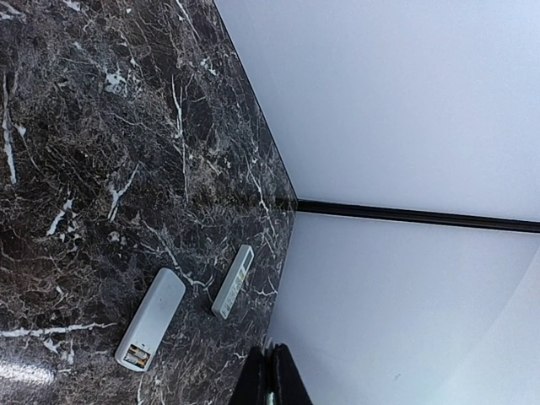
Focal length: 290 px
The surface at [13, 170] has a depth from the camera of 164 mm.
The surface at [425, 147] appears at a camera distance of 600 mm.
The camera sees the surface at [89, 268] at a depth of 243 mm.
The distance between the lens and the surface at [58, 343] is 202 mm.
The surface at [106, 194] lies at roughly 260 mm from the camera.
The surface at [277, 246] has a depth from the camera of 766 mm.
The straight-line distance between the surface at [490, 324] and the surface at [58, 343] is 997 mm.
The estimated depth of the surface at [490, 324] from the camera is 626 mm.
